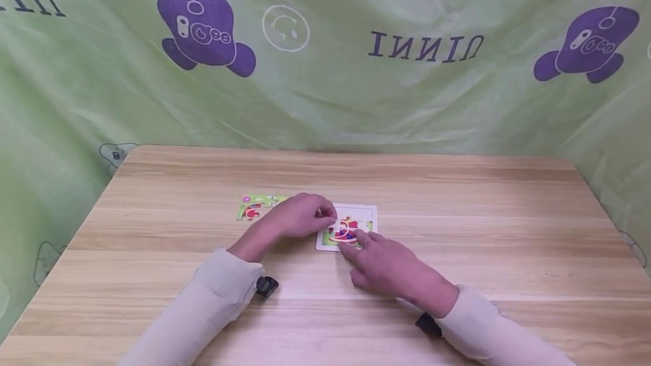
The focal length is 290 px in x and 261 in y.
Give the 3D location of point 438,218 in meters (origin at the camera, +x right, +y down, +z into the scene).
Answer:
(0.221, 0.076, 0.559)

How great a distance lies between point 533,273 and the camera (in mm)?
482

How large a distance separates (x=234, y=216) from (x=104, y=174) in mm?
347

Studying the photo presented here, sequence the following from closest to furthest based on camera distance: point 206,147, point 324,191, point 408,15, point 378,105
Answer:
point 408,15 → point 378,105 → point 324,191 → point 206,147

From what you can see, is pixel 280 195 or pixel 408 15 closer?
pixel 408 15

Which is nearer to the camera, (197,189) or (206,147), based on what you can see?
(197,189)

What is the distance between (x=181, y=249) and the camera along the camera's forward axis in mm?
526

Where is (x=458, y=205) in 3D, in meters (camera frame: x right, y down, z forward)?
(0.271, 0.051, 0.580)

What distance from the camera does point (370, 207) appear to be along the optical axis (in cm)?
57.8

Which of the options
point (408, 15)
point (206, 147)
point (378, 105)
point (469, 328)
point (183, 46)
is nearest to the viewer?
point (469, 328)

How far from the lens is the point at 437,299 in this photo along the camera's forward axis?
1.172 feet

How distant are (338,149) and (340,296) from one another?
35.3 cm

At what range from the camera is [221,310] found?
0.38 metres

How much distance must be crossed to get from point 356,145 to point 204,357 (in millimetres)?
492

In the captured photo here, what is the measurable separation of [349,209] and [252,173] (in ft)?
0.74

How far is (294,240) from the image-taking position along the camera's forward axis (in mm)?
548

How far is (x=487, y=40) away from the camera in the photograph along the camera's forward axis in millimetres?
448

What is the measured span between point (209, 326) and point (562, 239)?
0.61 m

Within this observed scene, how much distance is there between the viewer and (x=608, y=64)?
477 mm

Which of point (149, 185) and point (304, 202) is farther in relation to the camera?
point (149, 185)

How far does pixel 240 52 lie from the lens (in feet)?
1.56

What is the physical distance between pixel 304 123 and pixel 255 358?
1.452ft

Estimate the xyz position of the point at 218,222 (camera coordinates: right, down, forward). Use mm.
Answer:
(-198, 81, 561)
